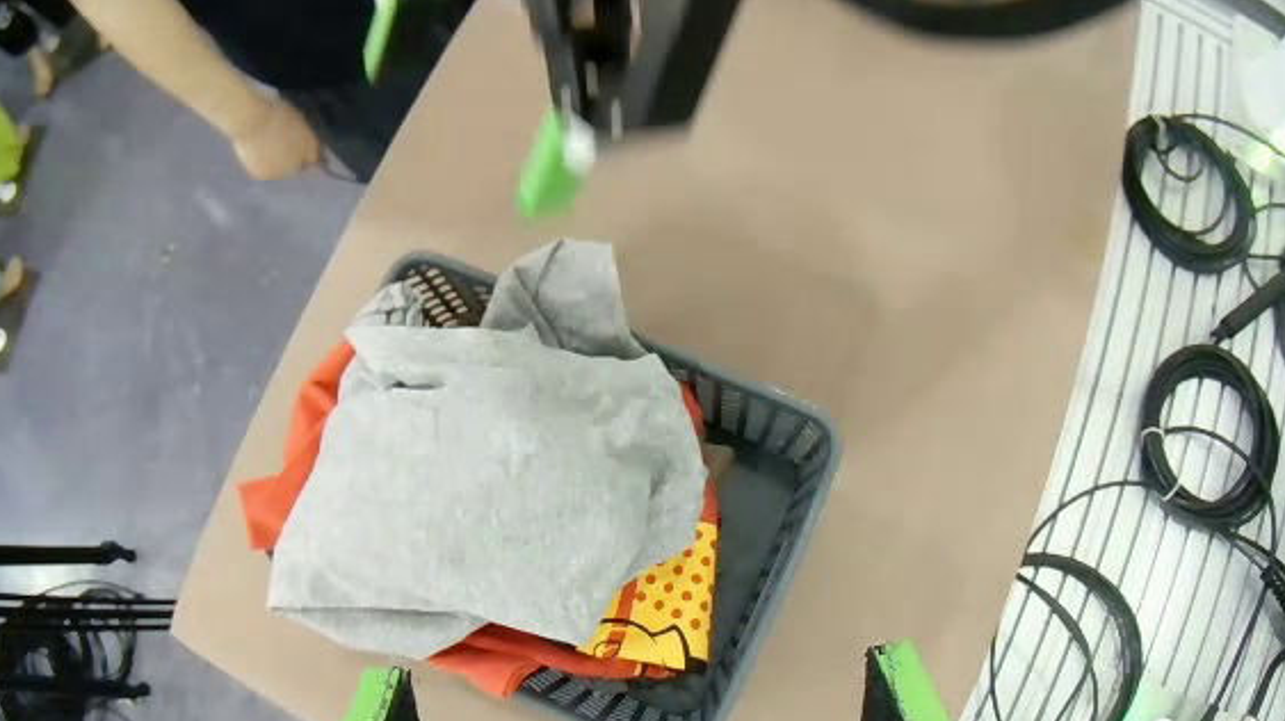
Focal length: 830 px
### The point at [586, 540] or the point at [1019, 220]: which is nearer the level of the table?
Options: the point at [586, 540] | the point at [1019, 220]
the point at [1019, 220]

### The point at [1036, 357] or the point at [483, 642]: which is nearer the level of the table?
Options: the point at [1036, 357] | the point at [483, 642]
the point at [1036, 357]

